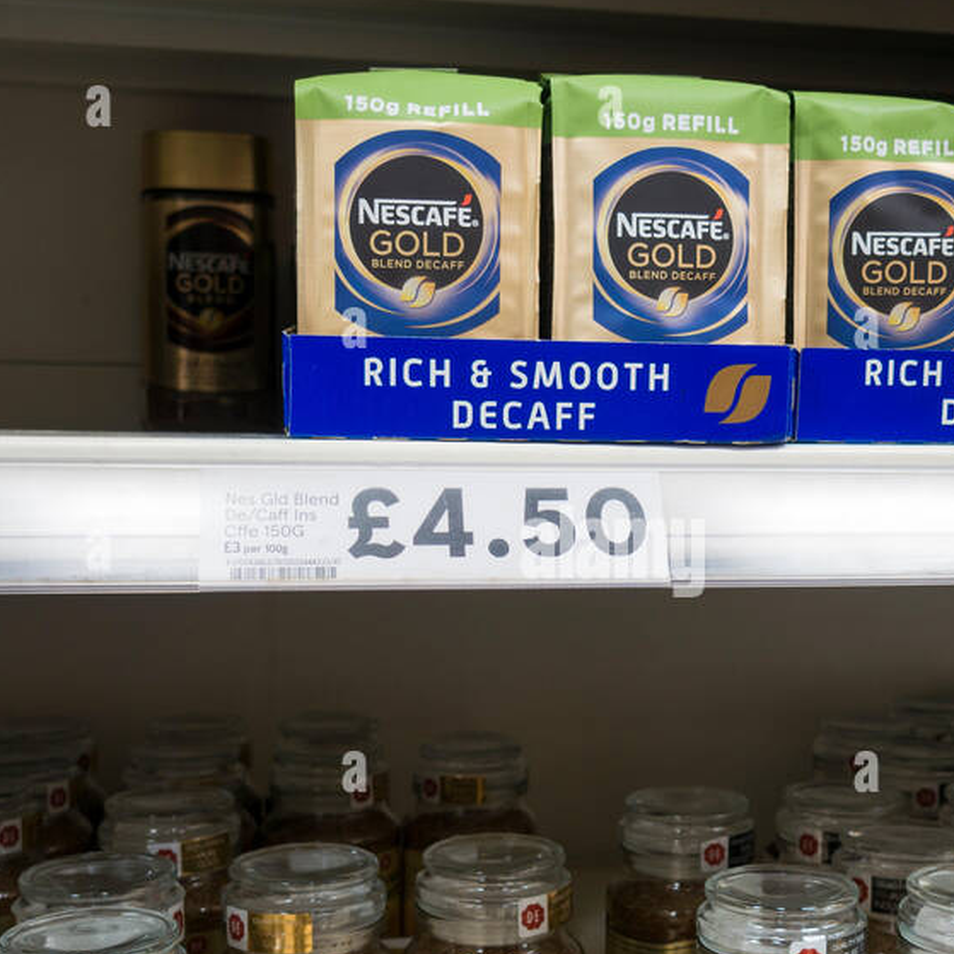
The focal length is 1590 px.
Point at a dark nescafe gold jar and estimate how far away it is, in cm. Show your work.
Position in the image: (210, 282)
Edge pixels: (200, 133), (219, 430)
Size in pixels = sqrt((219 - 200)^2 + (430 - 133)^2) = 298 px
Actual size ≈ 16.7 cm
Distance from the camera = focal length * actual size / size in pixels = 1590 * 16.7 / 298 = 89.1 cm
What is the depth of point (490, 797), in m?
0.925
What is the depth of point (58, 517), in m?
0.583
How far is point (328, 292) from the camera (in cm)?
66.3
